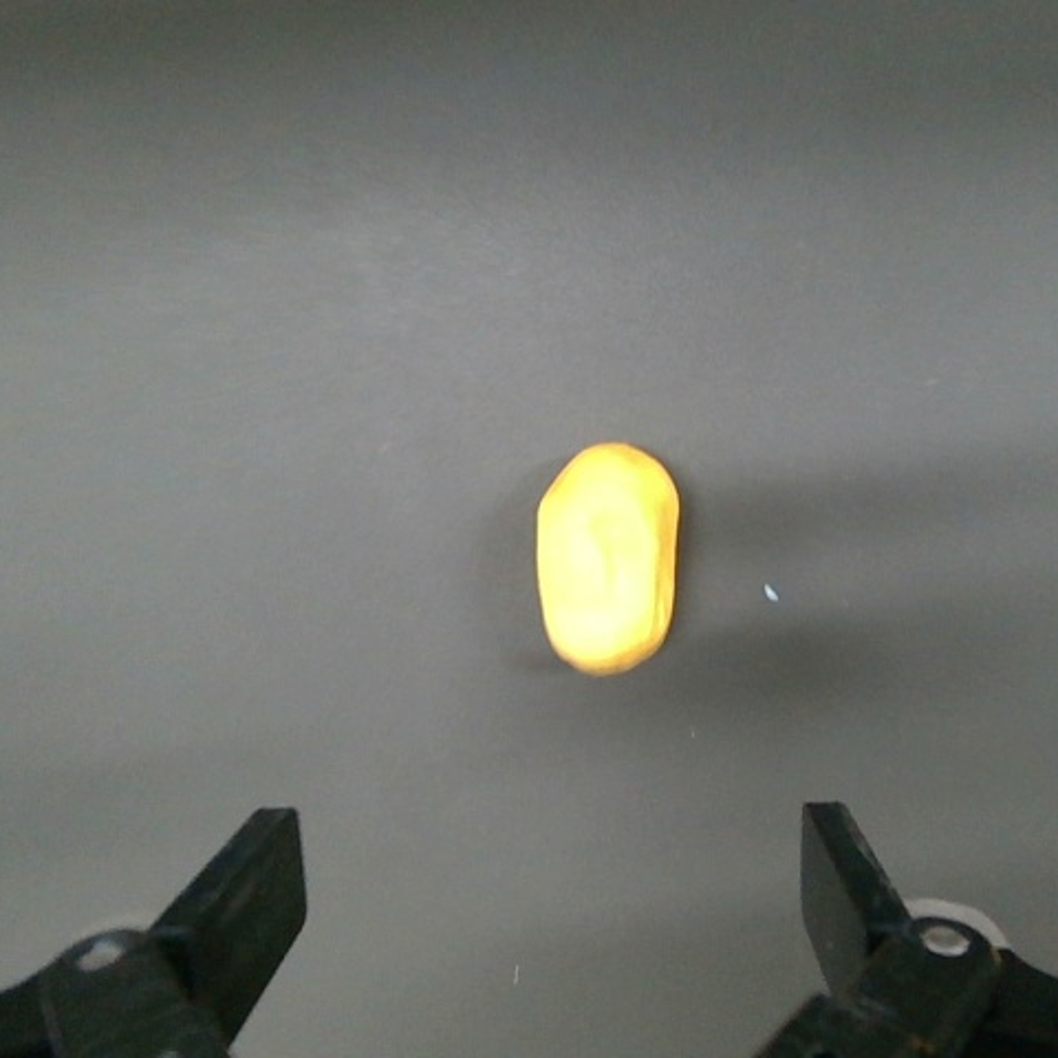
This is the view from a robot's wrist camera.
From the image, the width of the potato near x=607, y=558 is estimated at 5.7 centimeters.
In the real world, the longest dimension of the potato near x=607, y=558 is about 9.3 centimeters.
